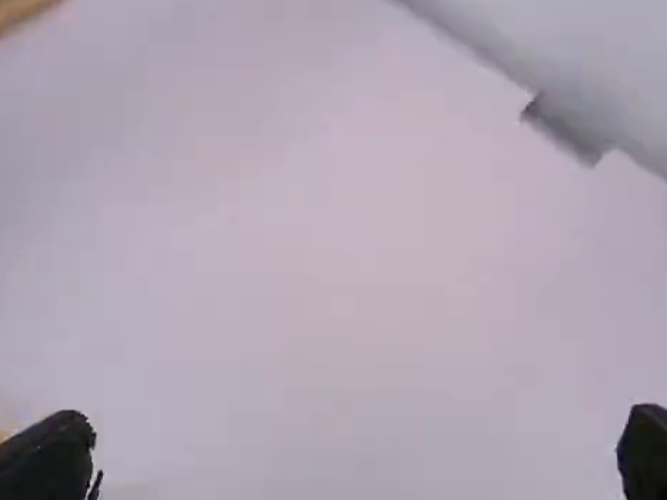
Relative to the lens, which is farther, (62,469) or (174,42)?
(174,42)

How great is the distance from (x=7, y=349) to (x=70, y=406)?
0.160ft

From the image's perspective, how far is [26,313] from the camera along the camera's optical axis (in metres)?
0.32

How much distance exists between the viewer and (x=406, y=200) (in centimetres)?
36.9

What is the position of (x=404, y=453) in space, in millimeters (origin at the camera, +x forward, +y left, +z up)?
(297, -38, -107)

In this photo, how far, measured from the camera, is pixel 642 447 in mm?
87

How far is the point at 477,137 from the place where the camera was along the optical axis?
0.40 m

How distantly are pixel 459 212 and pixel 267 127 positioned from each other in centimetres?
14.3

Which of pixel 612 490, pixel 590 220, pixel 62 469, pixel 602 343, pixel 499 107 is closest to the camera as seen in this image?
pixel 62 469

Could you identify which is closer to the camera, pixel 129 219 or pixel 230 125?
pixel 129 219

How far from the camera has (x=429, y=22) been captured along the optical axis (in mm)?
472

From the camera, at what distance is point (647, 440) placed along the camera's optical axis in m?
0.09

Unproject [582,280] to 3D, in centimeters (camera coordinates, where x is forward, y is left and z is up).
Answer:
(35.2, -15.9, -2.0)

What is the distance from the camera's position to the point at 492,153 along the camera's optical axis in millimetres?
393

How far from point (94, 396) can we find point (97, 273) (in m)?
0.07

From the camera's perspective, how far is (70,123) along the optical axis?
37.6cm

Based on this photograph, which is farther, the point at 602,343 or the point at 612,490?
the point at 602,343

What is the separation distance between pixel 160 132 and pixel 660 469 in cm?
35.7

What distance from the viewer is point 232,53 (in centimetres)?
41.5

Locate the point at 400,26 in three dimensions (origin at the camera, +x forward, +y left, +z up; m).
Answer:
(0.445, -0.054, 0.180)

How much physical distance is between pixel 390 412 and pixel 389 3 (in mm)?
329

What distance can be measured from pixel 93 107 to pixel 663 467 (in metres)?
0.39

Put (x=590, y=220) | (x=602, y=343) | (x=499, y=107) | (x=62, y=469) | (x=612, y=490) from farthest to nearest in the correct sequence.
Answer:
(x=499, y=107) > (x=590, y=220) > (x=602, y=343) > (x=612, y=490) > (x=62, y=469)
